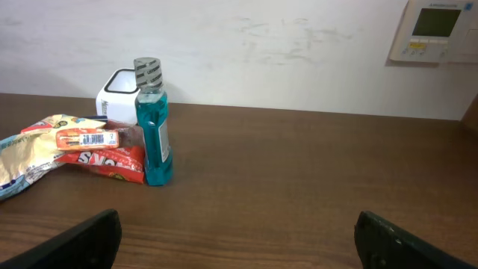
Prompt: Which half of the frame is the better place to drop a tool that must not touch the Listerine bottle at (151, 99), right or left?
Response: right

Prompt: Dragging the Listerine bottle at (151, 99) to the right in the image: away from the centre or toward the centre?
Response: toward the centre

